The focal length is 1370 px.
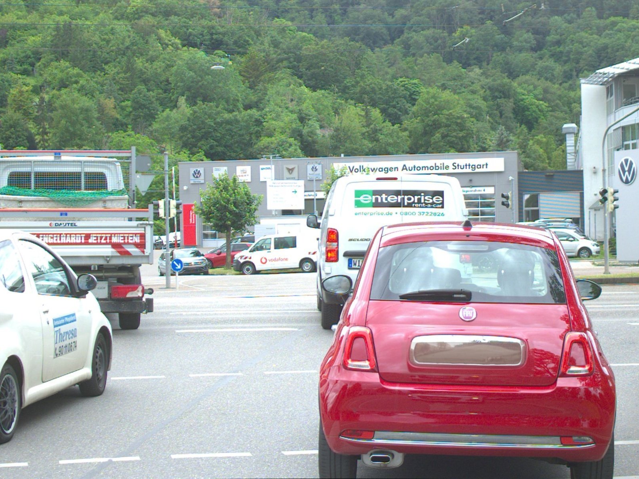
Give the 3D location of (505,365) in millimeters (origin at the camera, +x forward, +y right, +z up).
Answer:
(6925, 940, -632)

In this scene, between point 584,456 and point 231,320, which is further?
point 231,320

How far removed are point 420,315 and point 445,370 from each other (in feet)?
1.18

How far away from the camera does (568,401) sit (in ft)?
22.4

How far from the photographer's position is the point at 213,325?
18.6 metres

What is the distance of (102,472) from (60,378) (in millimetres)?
1947

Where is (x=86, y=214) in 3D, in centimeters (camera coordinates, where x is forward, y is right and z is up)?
(1586, -270, 29)

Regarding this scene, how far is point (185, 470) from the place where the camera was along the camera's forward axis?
327 inches

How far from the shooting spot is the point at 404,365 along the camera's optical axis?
6963 mm

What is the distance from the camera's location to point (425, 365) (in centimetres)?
695

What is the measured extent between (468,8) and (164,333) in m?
17.0

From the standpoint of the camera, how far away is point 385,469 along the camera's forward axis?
702cm

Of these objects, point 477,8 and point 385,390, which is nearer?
point 385,390

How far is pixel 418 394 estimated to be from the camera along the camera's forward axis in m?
6.91

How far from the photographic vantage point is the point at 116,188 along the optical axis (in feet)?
60.9

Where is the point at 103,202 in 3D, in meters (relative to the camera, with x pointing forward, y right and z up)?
(17.78, -2.81, 0.48)

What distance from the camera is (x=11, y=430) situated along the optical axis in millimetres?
9106

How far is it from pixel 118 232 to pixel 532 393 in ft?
31.9

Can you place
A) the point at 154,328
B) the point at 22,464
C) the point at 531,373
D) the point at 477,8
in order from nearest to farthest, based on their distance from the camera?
the point at 531,373
the point at 22,464
the point at 154,328
the point at 477,8

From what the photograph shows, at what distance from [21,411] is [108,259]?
6756mm

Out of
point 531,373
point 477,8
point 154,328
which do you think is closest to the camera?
point 531,373

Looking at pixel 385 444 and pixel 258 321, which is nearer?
pixel 385 444

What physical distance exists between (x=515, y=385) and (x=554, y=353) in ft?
0.89
